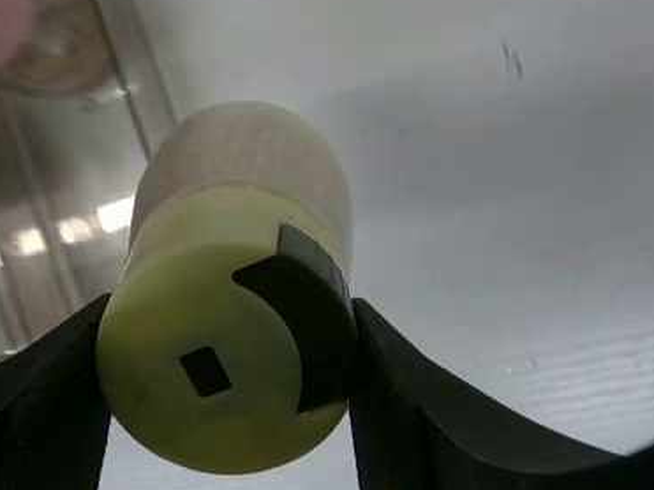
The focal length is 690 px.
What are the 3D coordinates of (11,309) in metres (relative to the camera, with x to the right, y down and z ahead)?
(-0.162, 0.033, 0.343)

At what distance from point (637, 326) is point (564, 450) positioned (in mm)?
282

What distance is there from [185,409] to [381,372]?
0.121 feet

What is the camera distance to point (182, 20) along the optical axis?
1.043 feet

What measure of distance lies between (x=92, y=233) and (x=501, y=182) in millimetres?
197

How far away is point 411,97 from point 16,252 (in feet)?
0.686

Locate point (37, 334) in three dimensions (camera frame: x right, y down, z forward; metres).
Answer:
(-0.148, 0.046, 0.344)

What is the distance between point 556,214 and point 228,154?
21.8 cm

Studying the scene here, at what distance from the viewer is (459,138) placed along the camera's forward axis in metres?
0.321

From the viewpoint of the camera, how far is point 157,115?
0.325m

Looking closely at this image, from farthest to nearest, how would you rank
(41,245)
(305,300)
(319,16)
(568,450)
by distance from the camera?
1. (41,245)
2. (319,16)
3. (305,300)
4. (568,450)

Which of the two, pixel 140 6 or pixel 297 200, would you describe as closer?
pixel 297 200

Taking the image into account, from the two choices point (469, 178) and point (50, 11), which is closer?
point (50, 11)

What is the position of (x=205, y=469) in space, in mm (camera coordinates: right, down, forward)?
(-22, 41, 126)

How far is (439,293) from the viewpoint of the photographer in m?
0.333

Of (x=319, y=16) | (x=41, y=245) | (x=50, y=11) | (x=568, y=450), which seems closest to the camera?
(x=568, y=450)

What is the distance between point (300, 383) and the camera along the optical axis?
0.393ft

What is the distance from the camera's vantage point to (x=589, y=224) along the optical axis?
0.325 metres

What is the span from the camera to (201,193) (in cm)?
12.7

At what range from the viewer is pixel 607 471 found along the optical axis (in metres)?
0.044

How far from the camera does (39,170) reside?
0.331 metres

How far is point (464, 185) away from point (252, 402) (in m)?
0.224

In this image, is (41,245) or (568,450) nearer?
(568,450)
